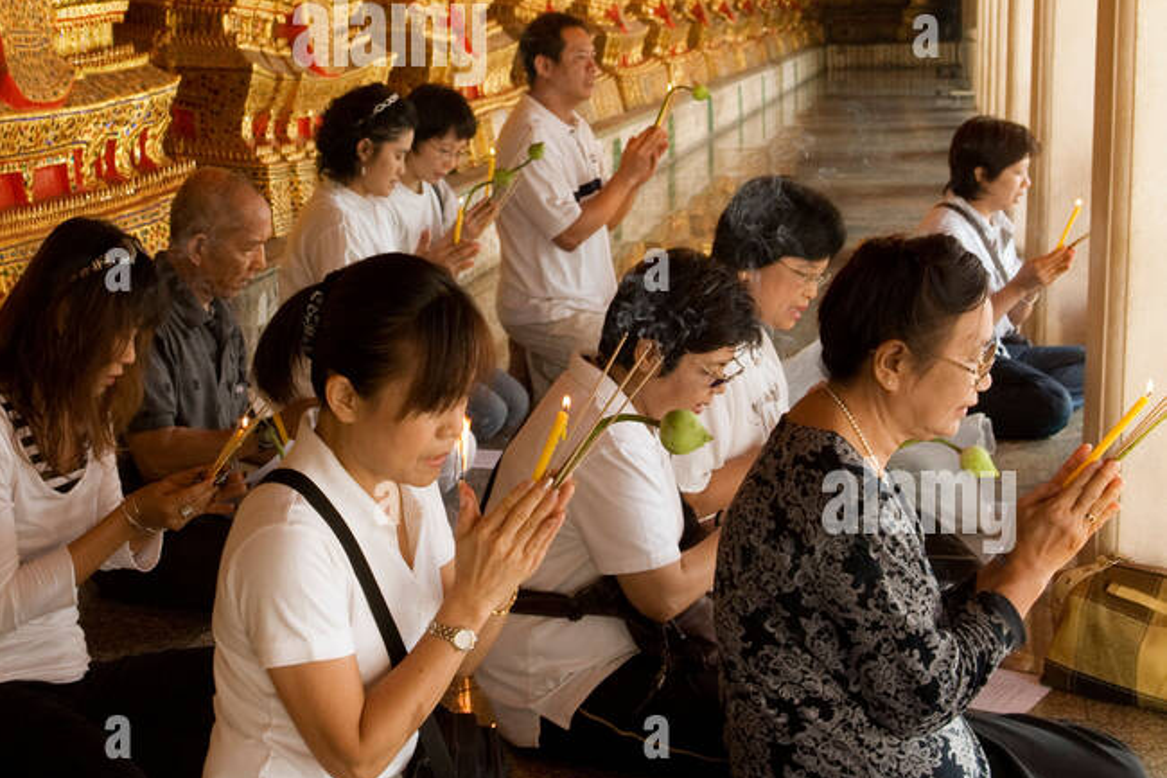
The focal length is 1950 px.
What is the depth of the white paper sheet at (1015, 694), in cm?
332.6
